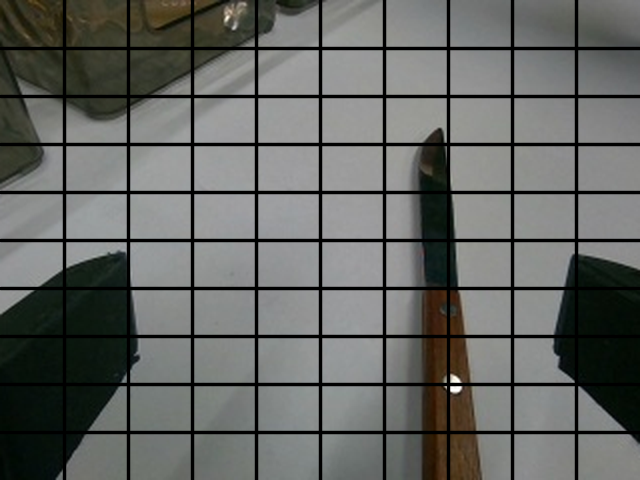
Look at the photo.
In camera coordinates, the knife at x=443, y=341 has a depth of fourteen centimetres.
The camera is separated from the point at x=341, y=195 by twenty centimetres.
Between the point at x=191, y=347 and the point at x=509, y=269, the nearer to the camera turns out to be the point at x=191, y=347.
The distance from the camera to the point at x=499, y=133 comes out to twenty-five centimetres.
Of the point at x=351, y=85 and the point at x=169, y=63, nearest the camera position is the point at x=169, y=63.
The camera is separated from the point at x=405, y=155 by twenty-two centimetres.
